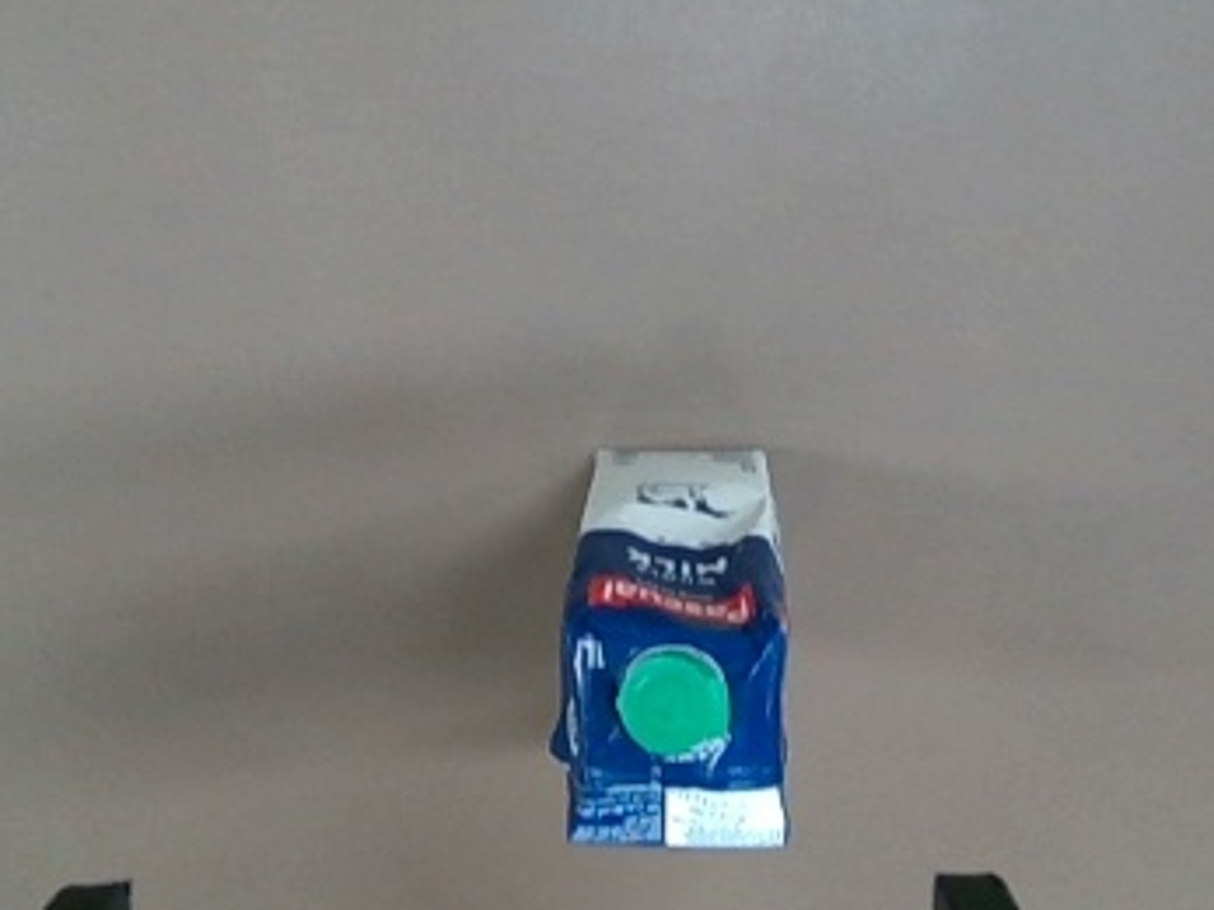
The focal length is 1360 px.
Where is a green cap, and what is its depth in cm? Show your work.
Position in the image: (673, 701)
Edge pixels: (619, 718), (725, 682)
Apparent span = sqrt((725 - 619)^2 + (718 - 682)^2) = 112 px
True span ≈ 3.5 cm
Depth = focal length * true span / apparent span = 1360 * 3.5 / 112 = 42.5 cm
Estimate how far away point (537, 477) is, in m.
0.614
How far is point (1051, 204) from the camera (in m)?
0.580
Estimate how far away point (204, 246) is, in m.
0.598
